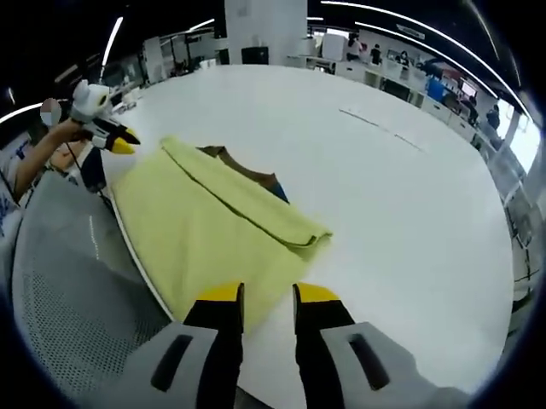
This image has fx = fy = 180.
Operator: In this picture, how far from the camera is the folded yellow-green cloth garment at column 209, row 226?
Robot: 20.0 cm
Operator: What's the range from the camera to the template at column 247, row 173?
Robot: 26.5 cm
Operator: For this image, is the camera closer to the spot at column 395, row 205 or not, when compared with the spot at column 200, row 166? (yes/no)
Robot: yes
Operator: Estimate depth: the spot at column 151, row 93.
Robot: 85.4 cm
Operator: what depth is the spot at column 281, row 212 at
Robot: 20.9 cm
